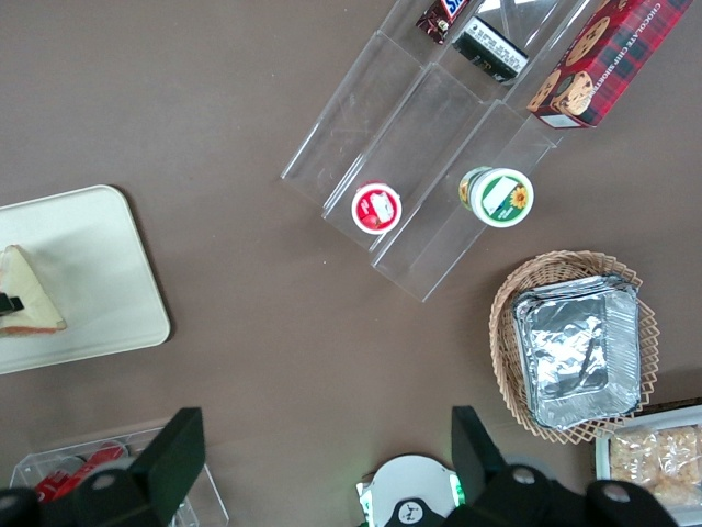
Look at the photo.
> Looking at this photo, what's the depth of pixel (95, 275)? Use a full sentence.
From where the picture was taken, pixel (95, 275) is about 0.633 meters away.
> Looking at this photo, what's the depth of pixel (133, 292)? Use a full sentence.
From where the picture was taken, pixel (133, 292) is about 0.636 meters away.
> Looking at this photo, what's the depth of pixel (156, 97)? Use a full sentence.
From where the picture was taken, pixel (156, 97) is about 0.568 meters away.
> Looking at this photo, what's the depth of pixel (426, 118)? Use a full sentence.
From where the picture was taken, pixel (426, 118) is about 0.576 meters away.
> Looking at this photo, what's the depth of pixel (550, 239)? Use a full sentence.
From where the picture was taken, pixel (550, 239) is about 0.614 meters away.
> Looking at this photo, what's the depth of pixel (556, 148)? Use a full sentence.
From where the picture was taken, pixel (556, 148) is about 0.575 meters away.
